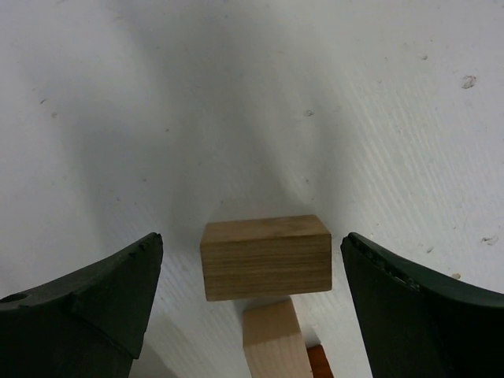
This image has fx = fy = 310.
Operator: How long is the tan cube @ (276, 256), as best you can tell? Roughly is fine.
Robot: ~6cm
Operator: Range to the tan cube @ (276, 256)? Roughly is fine.
Robot: ~14cm
Operator: From this photo, how wide is the tan cube @ (276, 256)? Roughly is fine.
Robot: ~4cm
